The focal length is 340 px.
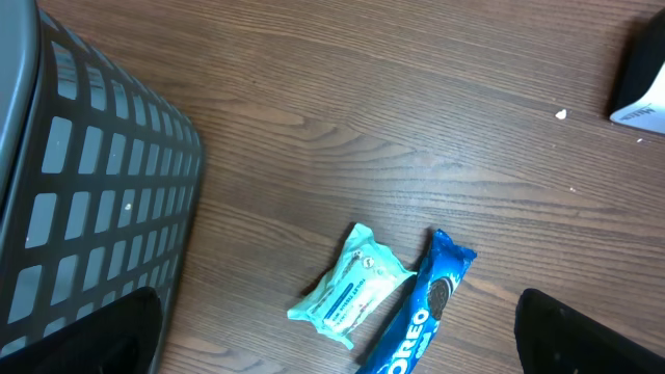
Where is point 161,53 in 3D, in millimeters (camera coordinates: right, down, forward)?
(-205, -159, 396)

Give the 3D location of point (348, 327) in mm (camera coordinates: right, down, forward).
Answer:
(15, 145, 351)

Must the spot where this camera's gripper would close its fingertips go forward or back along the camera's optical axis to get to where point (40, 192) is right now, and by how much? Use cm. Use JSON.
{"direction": "forward", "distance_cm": 6.2}

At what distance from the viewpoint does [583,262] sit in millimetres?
382

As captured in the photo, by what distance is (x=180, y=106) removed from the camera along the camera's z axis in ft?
1.299

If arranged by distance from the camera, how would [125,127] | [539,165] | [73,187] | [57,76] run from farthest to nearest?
[539,165]
[125,127]
[73,187]
[57,76]

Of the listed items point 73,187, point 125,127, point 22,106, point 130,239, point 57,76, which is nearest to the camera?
point 22,106

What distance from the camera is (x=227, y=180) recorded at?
395 mm

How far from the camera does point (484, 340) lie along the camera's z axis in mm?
387

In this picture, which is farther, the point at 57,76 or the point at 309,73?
the point at 309,73

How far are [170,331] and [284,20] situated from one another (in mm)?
392

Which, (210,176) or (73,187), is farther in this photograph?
(210,176)

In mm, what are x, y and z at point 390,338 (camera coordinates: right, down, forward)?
(60, 161, 362)

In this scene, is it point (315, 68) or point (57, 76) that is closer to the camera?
point (57, 76)

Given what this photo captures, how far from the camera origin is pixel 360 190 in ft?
1.280

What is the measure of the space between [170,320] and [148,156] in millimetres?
242

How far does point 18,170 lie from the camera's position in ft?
0.461

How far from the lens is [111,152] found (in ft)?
0.675

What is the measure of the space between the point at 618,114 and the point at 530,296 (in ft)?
1.271

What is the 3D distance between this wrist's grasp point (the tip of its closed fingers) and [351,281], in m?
0.269

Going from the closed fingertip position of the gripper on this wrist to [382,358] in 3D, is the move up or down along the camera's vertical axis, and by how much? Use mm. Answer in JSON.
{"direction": "down", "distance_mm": 146}

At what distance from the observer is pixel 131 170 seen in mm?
231

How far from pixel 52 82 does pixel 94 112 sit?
31 millimetres

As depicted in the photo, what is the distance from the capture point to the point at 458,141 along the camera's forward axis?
38.5 centimetres

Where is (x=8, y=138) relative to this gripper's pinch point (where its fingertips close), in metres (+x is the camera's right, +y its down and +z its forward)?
(-0.128, -0.053, 0.038)

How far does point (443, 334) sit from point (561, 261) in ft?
0.522

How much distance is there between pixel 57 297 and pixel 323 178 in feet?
0.852
